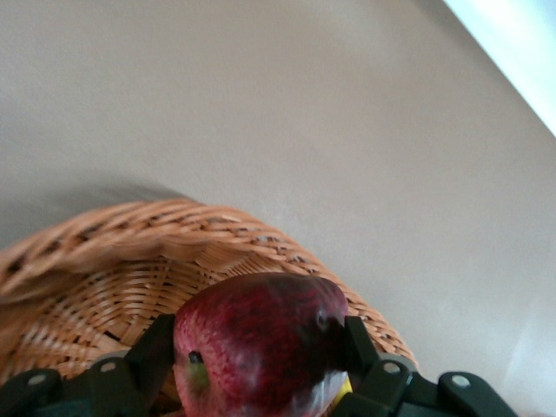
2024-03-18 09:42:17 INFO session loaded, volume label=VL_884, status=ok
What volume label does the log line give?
The label is VL_884.

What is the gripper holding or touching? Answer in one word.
Apple

Distance of the dark red apple at 261,343 from camera < 300 mm?
Yes.

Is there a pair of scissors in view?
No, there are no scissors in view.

What's the distance from my viewpoint to the spot at pixel 476,391 in mm?
96 mm.

Based on this photo, what's the distance between the dark red apple at 261,343 and the spot at pixel 527,177 in mm?
426 mm.

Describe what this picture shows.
A black gripper has its jaws around a dark red fruit at a woven wicker basket, which sits on a plain greyish-beige surface.

